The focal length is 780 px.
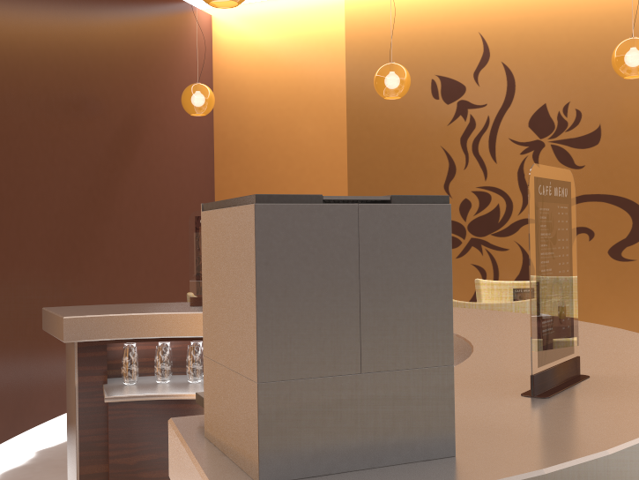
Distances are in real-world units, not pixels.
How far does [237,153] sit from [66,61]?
259 centimetres

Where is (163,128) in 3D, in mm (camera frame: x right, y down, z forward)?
(-1492, -1066, 7450)

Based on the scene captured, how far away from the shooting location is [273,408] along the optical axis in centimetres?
92

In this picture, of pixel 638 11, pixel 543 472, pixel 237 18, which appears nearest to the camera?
pixel 543 472

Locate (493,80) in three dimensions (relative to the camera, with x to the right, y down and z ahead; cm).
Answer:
(162, -148, 727)

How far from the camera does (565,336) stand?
1523 millimetres

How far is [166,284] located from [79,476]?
4435mm

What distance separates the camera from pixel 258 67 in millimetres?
8176

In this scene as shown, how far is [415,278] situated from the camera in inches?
39.3

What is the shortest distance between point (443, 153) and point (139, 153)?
284 centimetres

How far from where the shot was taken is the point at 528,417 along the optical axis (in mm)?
1230

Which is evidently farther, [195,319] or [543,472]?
[195,319]

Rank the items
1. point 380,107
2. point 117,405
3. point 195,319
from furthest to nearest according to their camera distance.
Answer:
point 380,107, point 195,319, point 117,405

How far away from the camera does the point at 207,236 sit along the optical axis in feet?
3.64

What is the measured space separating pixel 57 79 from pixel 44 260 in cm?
137

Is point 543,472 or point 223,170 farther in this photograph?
point 223,170

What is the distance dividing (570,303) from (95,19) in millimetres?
5709

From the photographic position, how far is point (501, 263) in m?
7.26

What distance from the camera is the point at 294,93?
8021 mm

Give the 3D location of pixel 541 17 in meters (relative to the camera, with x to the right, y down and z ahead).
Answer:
(2.02, -2.03, 7.11)

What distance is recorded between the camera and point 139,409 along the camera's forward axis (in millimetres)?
2892

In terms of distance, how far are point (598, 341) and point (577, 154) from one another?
5260 mm

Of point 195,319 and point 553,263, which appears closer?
point 553,263
